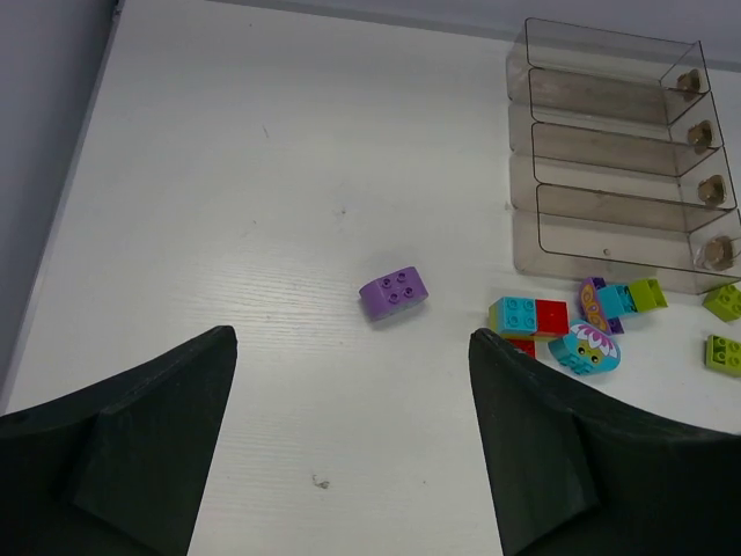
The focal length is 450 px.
Is the list [the purple brick seen at (395, 292), the square lime green four-bump brick seen at (721, 350)] already sorted by image x from smallest to largest, with x growing rightward?
yes
If the purple brick seen at (395, 292) were nudged slightly to the right from the camera's view, would the purple brick seen at (395, 292) and the square lime green four-bump brick seen at (721, 350) end up further apart or closer together?
closer together
